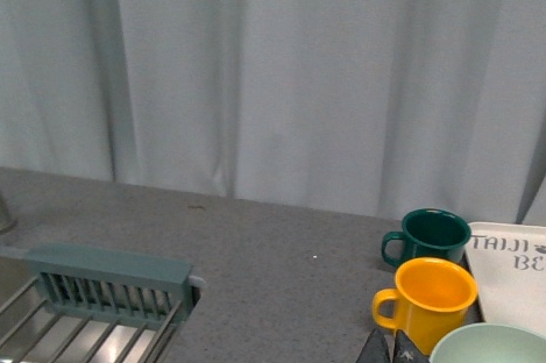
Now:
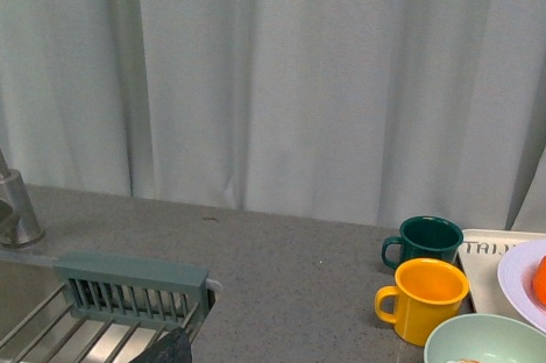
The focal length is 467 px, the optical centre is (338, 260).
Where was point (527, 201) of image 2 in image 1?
[541, 193]
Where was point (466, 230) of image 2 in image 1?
[473, 224]
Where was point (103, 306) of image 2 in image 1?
[79, 302]
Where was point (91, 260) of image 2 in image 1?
[65, 252]
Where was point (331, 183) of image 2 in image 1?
[328, 170]
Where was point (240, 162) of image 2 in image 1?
[229, 146]
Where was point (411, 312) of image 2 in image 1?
[412, 318]
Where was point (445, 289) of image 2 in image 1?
[450, 294]
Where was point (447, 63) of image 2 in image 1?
[458, 38]
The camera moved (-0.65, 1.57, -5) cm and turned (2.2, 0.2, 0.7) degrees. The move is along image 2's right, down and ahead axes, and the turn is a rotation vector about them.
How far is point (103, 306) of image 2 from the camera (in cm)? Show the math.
In image 1: (79, 302)
Lens distortion: small
With the camera's turn undone = (79, 302) rotated by (-2.2, -0.2, -0.7) degrees = (76, 323)
Parallax in x = 76 - 103 = -27 px
Pixels from centre = 76 - 338 = -262 px
Depth = (focal length · move right - pixels from centre · move ahead) / parallax = (467 · (-0.65) - (-262) · (-5)) / (-27) = (-303.55 - 1310) / (-27) = -1613.55 / (-27) = 59.8 cm
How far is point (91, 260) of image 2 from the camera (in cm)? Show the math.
In image 1: (65, 252)
Lens distortion: small
With the camera's turn undone = (65, 252) rotated by (-2.2, -0.2, -0.7) degrees = (63, 273)
Parallax in x = 63 - 91 = -28 px
Pixels from centre = 63 - 338 = -275 px
Depth = (focal length · move right - pixels from centre · move ahead) / parallax = (467 · (-0.65) - (-275) · (-5)) / (-28) = (-303.55 - 1375) / (-28) = -1678.55 / (-28) = 59.9 cm
